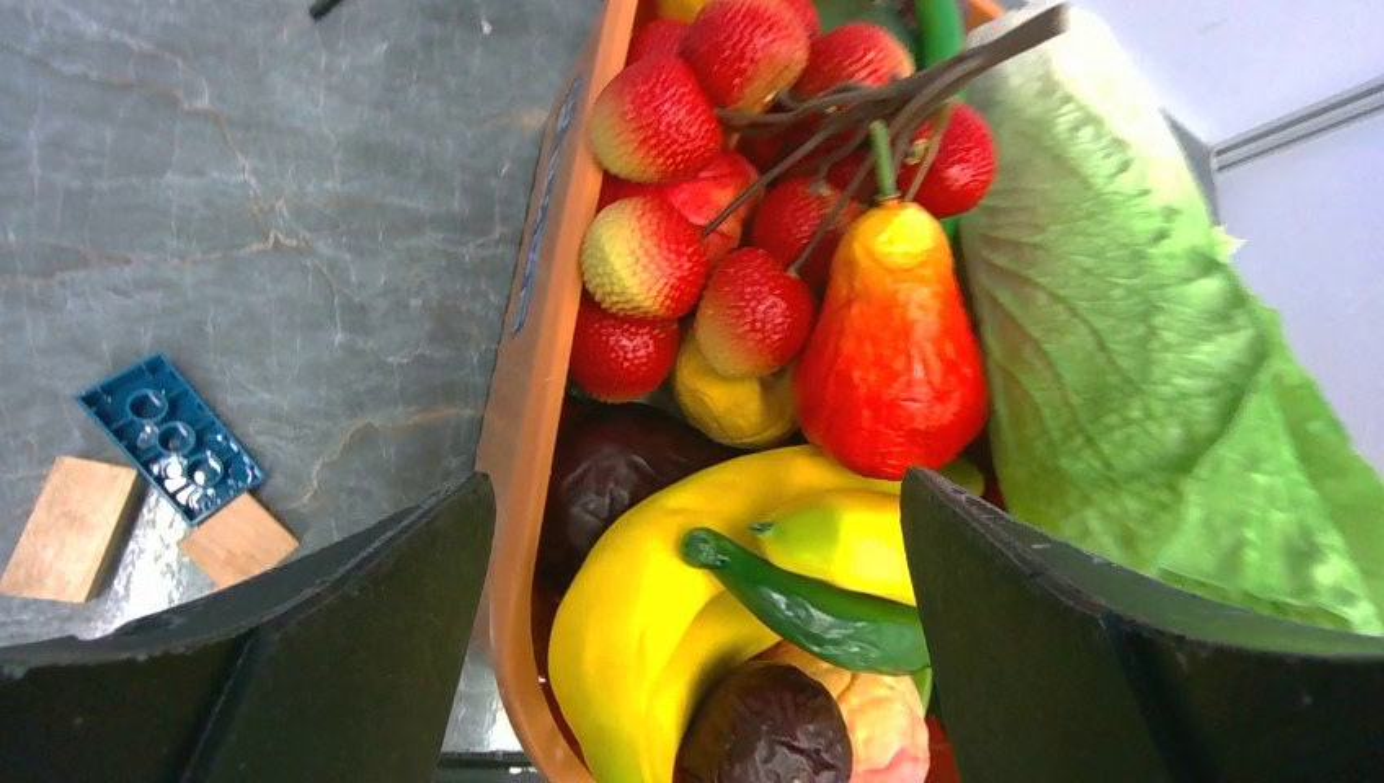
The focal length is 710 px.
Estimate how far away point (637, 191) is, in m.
0.223
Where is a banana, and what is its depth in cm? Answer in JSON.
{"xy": [653, 571], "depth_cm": 18.8}
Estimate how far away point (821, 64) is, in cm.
22.3
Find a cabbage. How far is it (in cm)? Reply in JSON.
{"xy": [1125, 343], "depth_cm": 18.3}
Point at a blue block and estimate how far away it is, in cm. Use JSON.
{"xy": [168, 441], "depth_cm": 28.1}
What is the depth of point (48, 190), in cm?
28.4
